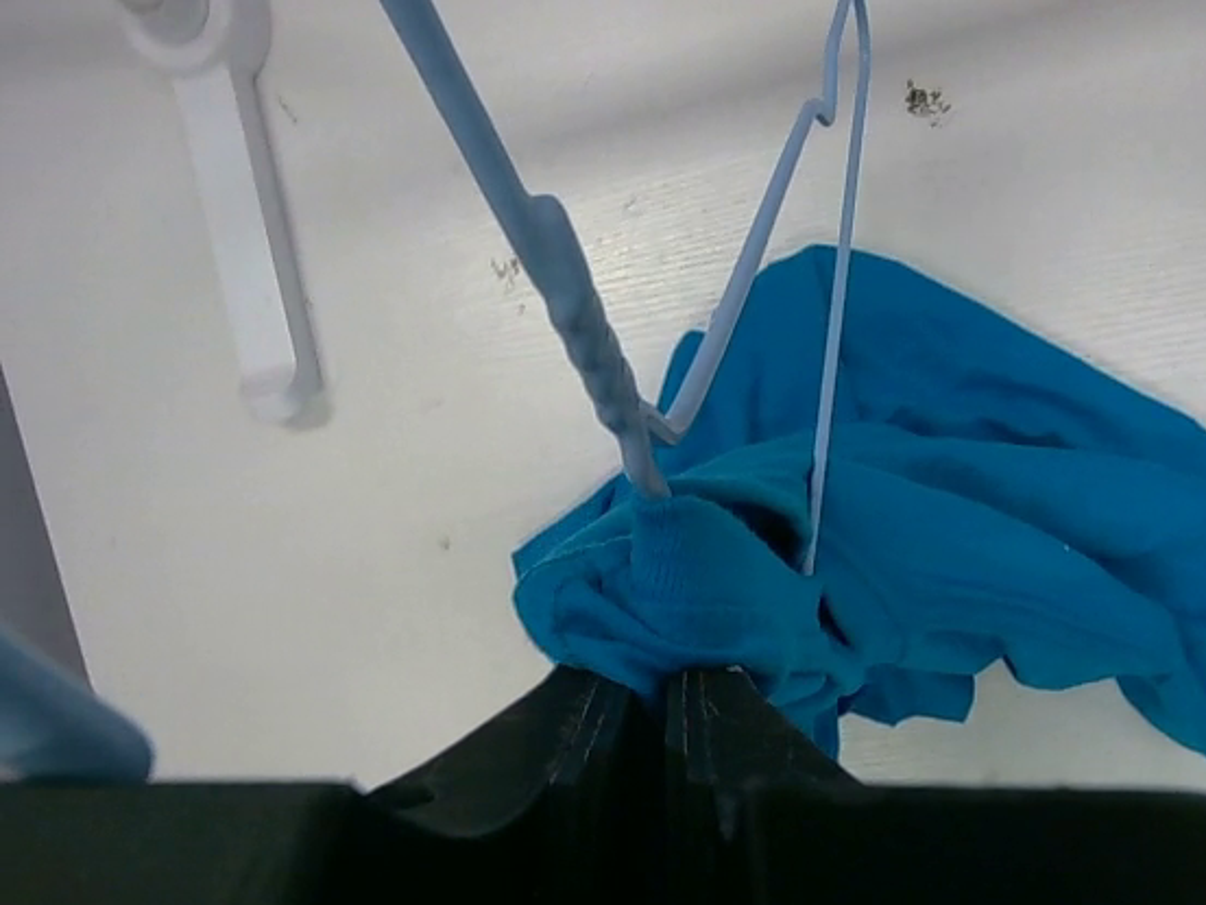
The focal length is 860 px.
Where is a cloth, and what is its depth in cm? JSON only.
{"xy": [1030, 513], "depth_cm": 33.1}
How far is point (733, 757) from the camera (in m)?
0.084
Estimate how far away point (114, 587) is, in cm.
45.5
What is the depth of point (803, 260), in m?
0.368
